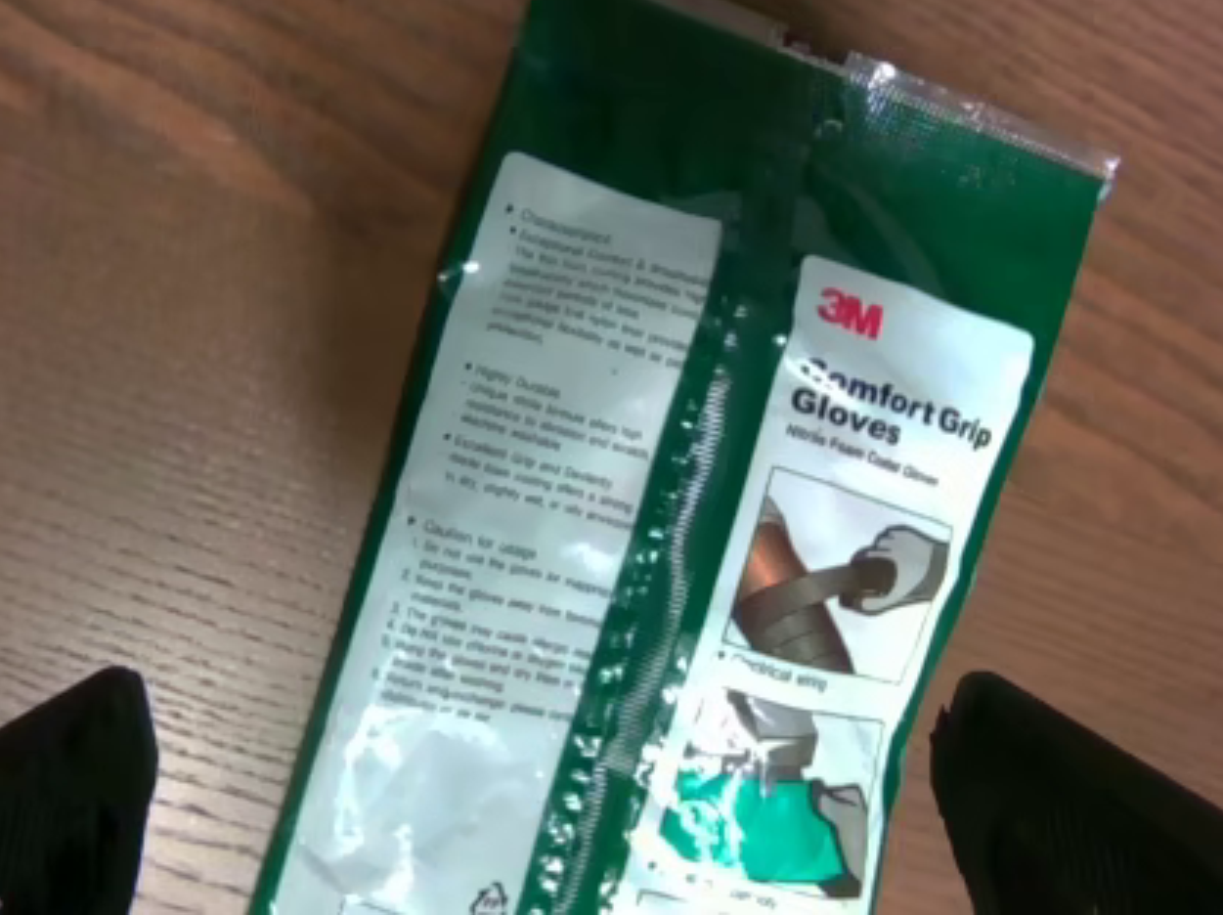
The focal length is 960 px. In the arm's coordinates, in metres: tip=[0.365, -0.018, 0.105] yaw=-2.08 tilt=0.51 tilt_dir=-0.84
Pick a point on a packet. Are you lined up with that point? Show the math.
Packet: at (769, 239)
Where the gripper would land: (442, 562)
Gap right in the picture ≈ 0.070 m
Gap up in the picture ≈ 0.070 m
Picture right, in the arm's axes = (cos(yaw), sin(yaw)) = (cos(-2.08), sin(-2.08)) = (-0.487, -0.873)
Picture up, in the arm's axes = (-sin(yaw), cos(yaw)) = (0.873, -0.487)
Move = gap right · picture right + gap up · picture up = 0.070 · (-0.487, -0.873) + 0.070 · (0.873, -0.487) = (0.027, -0.095) m
Target = tip + move = (0.365, -0.018) + (0.027, -0.095) = (0.392, -0.113) m
Distance to move = √(0.027² + (-0.095)²) = 0.099 m
Lined up (within 0.02 m)? 0.099 ≥ 0.02, so no
